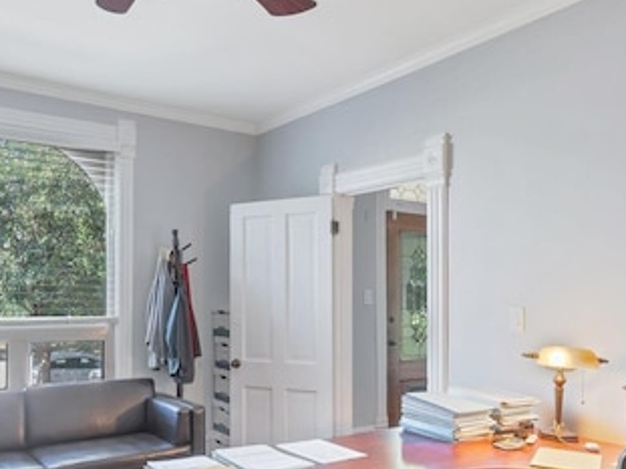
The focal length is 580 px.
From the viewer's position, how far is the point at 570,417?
2651mm

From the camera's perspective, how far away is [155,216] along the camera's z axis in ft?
14.1

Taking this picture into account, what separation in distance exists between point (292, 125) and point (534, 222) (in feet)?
7.19

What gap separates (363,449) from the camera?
7.22 ft

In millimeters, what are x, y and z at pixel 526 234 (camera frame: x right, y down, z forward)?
(1018, 17, 2923)

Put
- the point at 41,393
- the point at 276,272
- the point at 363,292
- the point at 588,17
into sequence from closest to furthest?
the point at 588,17, the point at 41,393, the point at 276,272, the point at 363,292

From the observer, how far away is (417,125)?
353 cm

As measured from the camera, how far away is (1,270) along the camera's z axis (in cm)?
362

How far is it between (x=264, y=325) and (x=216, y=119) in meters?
1.69

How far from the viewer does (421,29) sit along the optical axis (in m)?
3.21

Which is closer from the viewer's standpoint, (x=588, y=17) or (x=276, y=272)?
(x=588, y=17)

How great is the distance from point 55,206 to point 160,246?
2.56 ft

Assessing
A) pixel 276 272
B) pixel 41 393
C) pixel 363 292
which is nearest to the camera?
pixel 41 393

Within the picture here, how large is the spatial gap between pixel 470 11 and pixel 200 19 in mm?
1314

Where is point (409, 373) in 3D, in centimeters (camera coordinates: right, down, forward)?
(91, 135, 555)

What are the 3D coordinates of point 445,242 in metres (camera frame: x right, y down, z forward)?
(0.72, 0.06, 3.28)

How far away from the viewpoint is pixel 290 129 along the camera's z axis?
4.57 meters

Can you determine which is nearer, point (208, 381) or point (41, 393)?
point (41, 393)

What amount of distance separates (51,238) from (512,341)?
9.69 ft

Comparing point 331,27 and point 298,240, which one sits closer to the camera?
point 331,27

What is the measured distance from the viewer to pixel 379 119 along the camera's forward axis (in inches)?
149

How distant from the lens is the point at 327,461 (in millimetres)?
1998

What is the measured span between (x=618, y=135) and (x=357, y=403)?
10.6 ft
